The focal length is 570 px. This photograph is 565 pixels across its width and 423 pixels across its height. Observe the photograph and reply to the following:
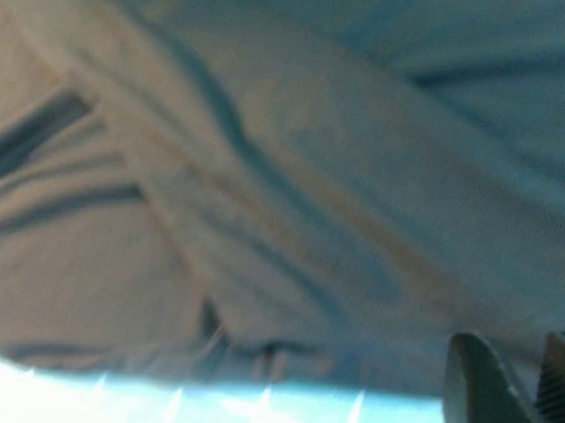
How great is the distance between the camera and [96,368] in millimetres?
354

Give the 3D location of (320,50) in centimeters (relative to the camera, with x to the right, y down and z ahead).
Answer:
(2.6, -10.9, 39.0)

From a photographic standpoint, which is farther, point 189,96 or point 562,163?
point 189,96

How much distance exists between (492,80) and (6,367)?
13.95 inches

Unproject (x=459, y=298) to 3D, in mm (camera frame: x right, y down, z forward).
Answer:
(96, 47, 305)

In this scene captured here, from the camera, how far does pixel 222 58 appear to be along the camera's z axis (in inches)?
16.12

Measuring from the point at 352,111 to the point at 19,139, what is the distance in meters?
0.25

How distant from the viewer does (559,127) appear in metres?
0.32

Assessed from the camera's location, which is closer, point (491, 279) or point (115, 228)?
point (491, 279)

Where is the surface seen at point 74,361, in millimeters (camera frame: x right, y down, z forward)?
(-128, 93, 359)

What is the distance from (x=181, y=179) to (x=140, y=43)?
12.1 centimetres

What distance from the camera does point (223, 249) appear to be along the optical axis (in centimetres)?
35.8

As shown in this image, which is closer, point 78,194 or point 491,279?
point 491,279

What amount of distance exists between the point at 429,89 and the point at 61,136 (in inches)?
10.40

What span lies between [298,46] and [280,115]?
0.176 feet

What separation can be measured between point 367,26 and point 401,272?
0.17 metres

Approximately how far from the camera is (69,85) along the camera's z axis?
0.44m

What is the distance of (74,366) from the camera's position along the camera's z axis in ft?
1.18

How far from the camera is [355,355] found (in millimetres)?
310

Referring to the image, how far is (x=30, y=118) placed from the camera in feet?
1.45

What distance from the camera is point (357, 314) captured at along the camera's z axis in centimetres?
31.8
